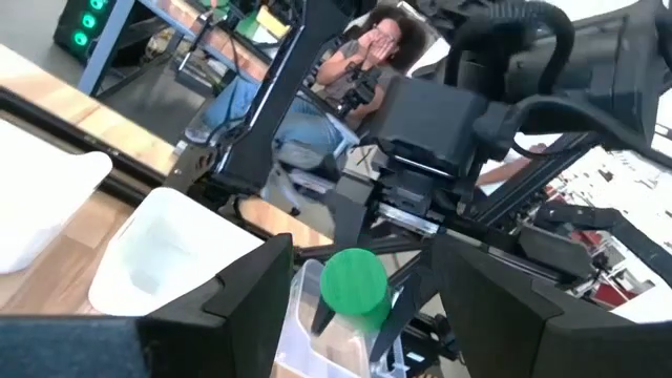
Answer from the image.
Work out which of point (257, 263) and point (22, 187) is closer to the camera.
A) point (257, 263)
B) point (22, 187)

A

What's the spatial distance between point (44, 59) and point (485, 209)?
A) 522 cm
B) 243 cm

B

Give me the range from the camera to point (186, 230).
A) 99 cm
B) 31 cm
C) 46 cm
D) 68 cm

C

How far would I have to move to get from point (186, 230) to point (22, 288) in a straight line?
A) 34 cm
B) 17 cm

B

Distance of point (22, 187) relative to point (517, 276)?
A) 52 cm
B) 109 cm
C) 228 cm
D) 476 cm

A

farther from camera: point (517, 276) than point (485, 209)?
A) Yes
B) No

B

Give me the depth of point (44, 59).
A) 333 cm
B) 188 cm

B

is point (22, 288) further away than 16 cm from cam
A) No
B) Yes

B

